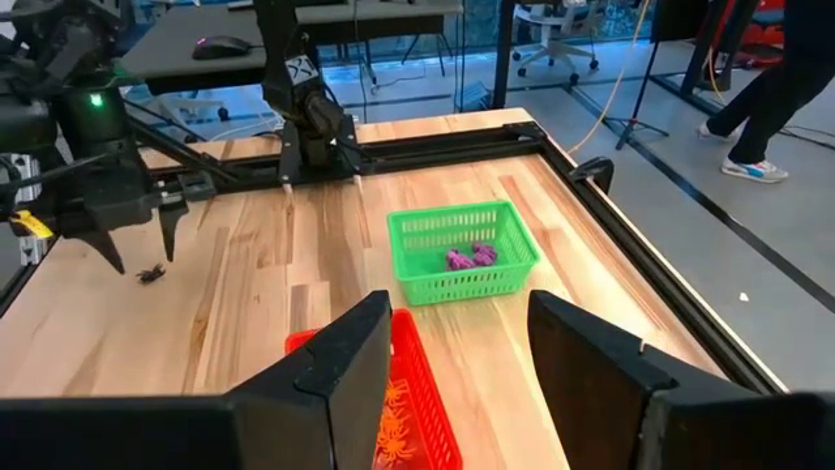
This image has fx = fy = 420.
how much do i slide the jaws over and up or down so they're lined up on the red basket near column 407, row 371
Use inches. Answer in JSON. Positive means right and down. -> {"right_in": -1.1, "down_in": 7.9}
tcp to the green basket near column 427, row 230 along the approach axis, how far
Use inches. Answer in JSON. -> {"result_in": 15.5}
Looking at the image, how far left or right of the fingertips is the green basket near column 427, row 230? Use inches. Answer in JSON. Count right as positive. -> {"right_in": -0.4}
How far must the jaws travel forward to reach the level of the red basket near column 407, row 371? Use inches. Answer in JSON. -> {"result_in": 8.9}
